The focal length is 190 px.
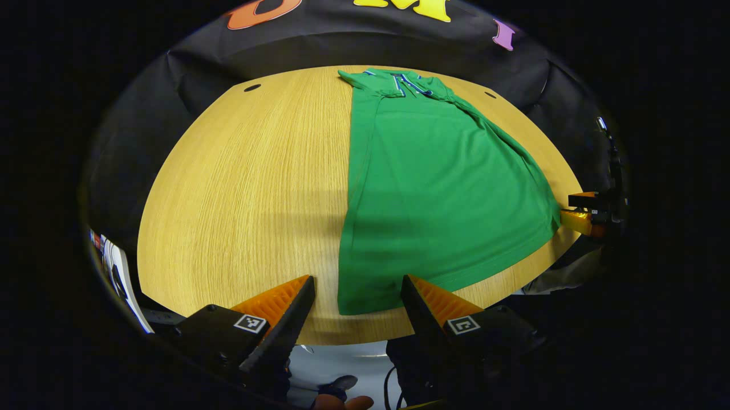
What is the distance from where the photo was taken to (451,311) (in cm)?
8.2

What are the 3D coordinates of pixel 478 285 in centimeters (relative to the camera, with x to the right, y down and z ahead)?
(11.1, 8.6, 13.6)

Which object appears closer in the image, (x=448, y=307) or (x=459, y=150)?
(x=448, y=307)

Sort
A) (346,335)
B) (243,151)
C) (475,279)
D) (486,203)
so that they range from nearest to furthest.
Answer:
(346,335), (475,279), (486,203), (243,151)

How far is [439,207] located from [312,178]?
0.137m

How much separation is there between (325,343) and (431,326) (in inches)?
3.80

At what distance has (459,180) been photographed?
0.191m

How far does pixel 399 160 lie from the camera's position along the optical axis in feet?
0.661

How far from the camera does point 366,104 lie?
0.262 m

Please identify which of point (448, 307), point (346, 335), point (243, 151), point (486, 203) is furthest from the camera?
point (243, 151)

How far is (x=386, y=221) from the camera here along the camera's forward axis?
0.164 meters

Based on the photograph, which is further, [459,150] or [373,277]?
[459,150]

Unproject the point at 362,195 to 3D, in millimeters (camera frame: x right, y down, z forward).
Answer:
(-1, -14, 177)

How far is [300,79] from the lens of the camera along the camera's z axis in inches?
13.81

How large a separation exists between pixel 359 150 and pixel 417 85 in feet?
1.034

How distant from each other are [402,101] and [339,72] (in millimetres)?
220

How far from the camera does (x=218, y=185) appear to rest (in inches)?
6.96

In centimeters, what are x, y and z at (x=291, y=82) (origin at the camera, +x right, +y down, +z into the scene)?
(-18.7, -37.0, 33.9)

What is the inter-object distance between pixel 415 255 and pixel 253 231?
15.5cm

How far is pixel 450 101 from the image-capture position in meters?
0.295

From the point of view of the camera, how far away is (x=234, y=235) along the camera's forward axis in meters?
0.150

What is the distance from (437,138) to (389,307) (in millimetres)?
245
